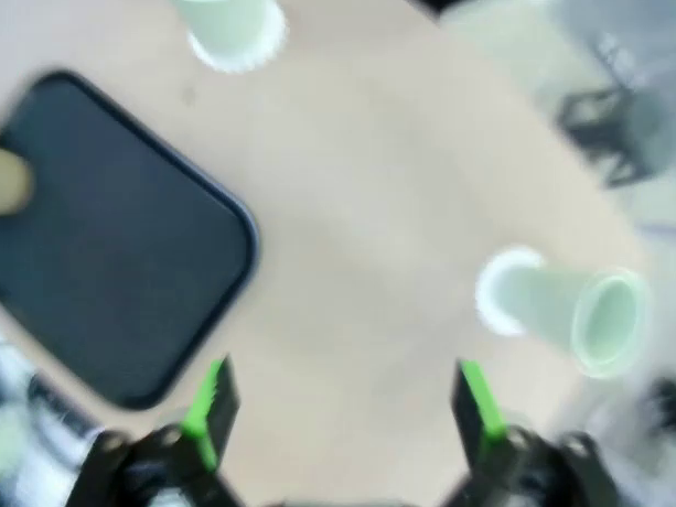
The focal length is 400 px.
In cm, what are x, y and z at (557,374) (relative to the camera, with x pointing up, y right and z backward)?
(-15.4, 28.5, -44.6)

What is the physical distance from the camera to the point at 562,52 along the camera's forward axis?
4.423ft

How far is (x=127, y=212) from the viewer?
35.7 centimetres

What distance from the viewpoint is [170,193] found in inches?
14.24

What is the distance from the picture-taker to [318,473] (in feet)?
1.352

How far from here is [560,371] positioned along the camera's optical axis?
0.447 meters

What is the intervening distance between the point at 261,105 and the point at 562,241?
374 mm

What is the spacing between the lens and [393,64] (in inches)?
15.05

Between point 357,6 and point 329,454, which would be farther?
point 329,454

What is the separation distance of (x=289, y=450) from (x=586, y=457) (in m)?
0.387

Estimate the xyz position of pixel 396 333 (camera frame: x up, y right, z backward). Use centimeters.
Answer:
(-8.3, 6.1, -40.8)

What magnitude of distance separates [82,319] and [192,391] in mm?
143

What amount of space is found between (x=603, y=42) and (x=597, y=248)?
1633 millimetres

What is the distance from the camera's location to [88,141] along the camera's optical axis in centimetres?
34.4

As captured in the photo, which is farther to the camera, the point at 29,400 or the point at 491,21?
the point at 491,21

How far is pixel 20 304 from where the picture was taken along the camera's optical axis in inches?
13.62

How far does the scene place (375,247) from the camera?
396 millimetres

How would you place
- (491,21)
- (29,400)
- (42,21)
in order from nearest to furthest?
(42,21)
(29,400)
(491,21)

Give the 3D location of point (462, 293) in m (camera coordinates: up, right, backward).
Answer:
(-0.043, 0.135, -0.414)

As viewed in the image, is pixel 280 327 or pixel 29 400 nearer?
pixel 280 327

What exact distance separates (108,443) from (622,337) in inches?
14.71

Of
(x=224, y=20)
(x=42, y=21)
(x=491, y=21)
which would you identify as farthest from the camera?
(x=491, y=21)

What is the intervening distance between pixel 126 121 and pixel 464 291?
0.394 meters
